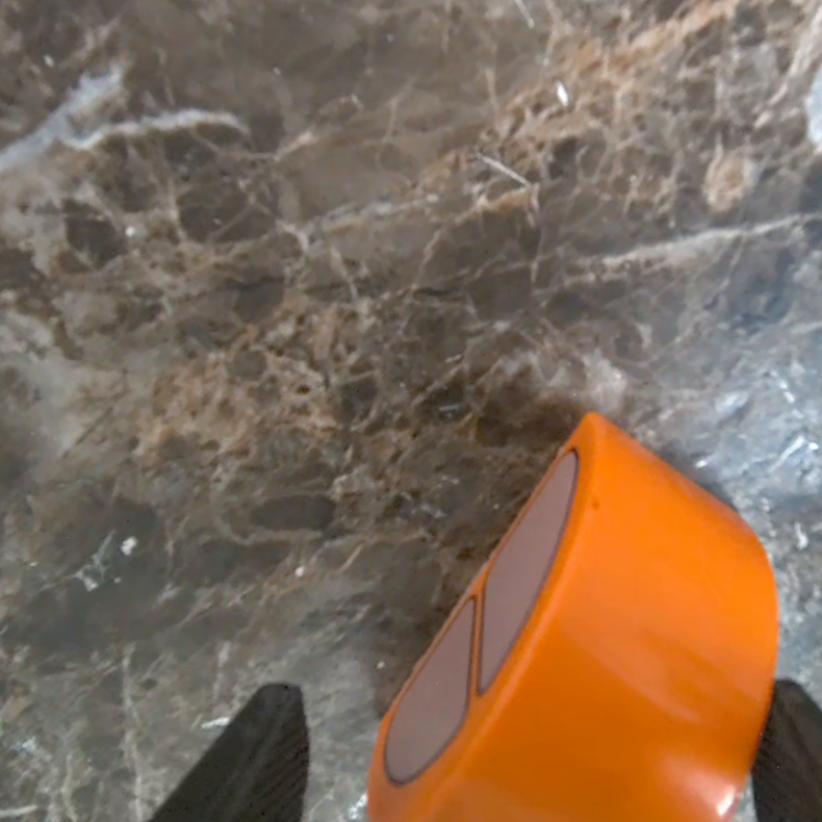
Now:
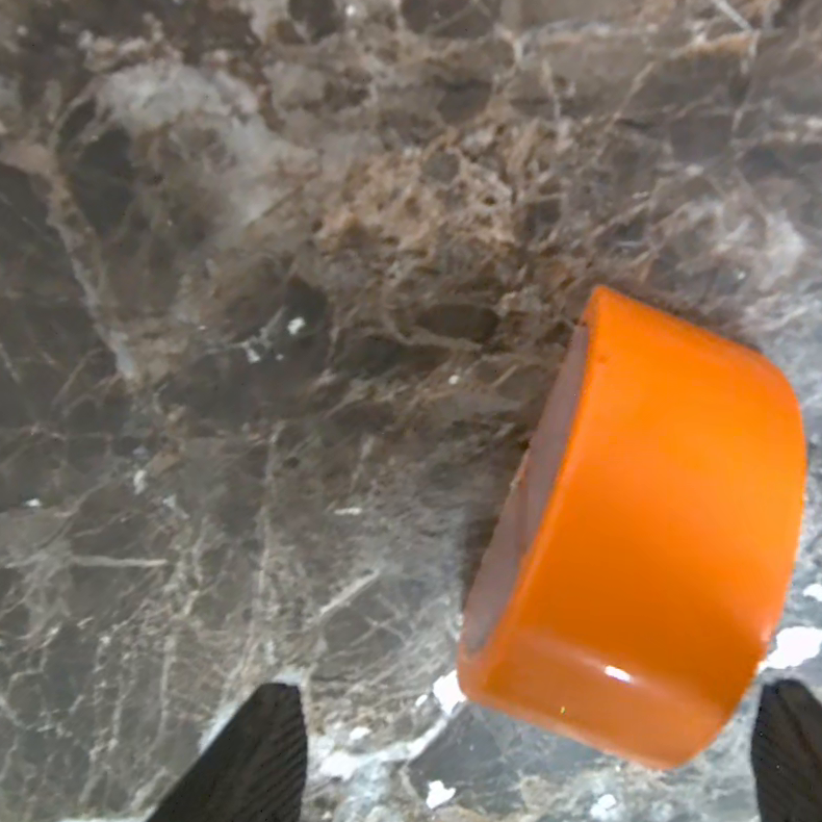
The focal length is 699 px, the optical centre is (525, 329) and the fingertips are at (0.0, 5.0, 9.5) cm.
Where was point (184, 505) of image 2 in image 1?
[45, 746]
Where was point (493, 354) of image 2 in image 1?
[335, 539]
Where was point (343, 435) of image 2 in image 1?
[197, 646]
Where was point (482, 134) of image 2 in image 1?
[283, 327]
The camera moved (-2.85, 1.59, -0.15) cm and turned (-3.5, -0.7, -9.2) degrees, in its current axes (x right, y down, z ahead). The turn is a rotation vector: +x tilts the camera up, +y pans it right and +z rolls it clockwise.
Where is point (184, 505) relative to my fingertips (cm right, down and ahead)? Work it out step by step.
Same point in image 1: (45, 746)
Lens distortion: small
With the camera's turn undone = (45, 746) rotated by (3.5, 0.7, 9.2) degrees = (17, 610)
Parallax in x = 17 - 184 = -167 px
Pixels from centre = 17 - 525 = -508 px
Depth = (focal length × move right - pixels from centre × move ahead) / parallax = (699 × (-2.85) - (-508) × (-0.15)) / (-167) = (-1992.15 - 76.2) / (-167) = -2068.35 / (-167) = 12.4 cm
Right of the camera ≈ -6.0 cm
Down from the camera ≈ 2.9 cm
Offset = (right, down, depth) - fingertips = (-6.0, 2.9, 12.4) - (0.0, 5.0, 9.5) = (-6.0, -2.1, 2.9) cm
Between the fingers? no
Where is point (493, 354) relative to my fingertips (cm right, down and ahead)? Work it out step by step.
Same point in image 1: (335, 539)
Lens distortion: small
With the camera's turn undone = (335, 539) rotated by (3.5, 0.7, 9.2) degrees = (320, 461)
Parallax in x = 320 - 493 = -173 px
Pixels from centre = 320 - 525 = -205 px
Depth = (focal length × move right - pixels from centre × move ahead) / parallax = (699 × (-2.85) - (-205) × (-0.15)) / (-173) = (-1992.15 - 30.75) / (-173) = -2022.9 / (-173) = 11.7 cm
Right of the camera = (x - centre x) × depth / focal length = (493 - 525) × 11.7 / 699 = -0.5 cm
Down from the camera = (y - centre y) × depth / focal length = (354 - 329) × 11.7 / 699 = 0.4 cm
Offset = (right, down, depth) - fingertips = (-0.5, 0.4, 11.7) - (0.0, 5.0, 9.5) = (-0.5, -4.6, 2.2) cm
Between the fingers? no
